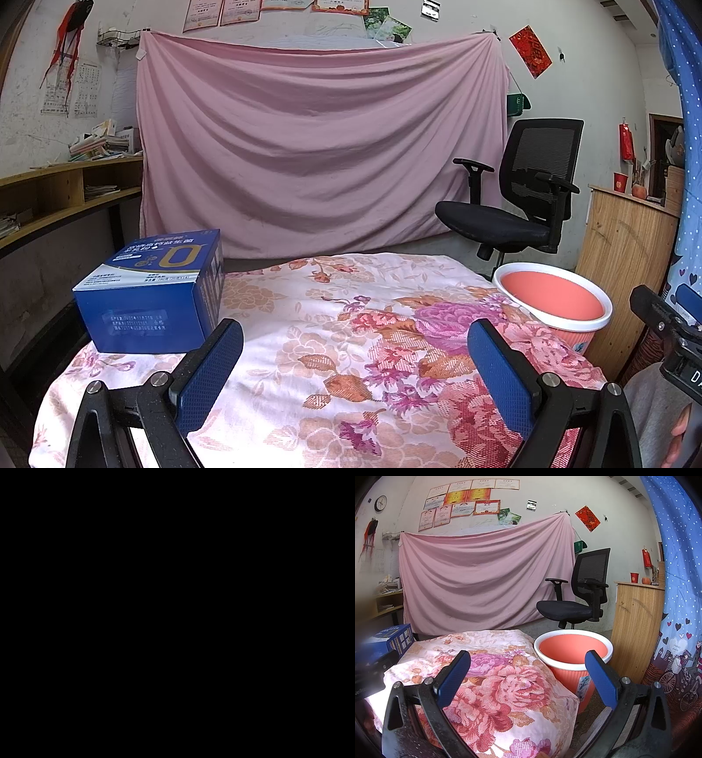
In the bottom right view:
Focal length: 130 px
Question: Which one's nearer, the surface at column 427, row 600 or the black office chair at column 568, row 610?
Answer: black office chair at column 568, row 610

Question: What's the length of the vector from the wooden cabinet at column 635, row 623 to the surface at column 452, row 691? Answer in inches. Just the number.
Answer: 35.2

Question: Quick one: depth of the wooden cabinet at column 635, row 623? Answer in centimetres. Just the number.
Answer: 61.0

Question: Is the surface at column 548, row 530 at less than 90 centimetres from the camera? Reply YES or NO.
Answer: NO

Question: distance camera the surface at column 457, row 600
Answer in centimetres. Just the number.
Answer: 109.5

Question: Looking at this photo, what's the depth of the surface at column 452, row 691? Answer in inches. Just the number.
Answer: 2.7

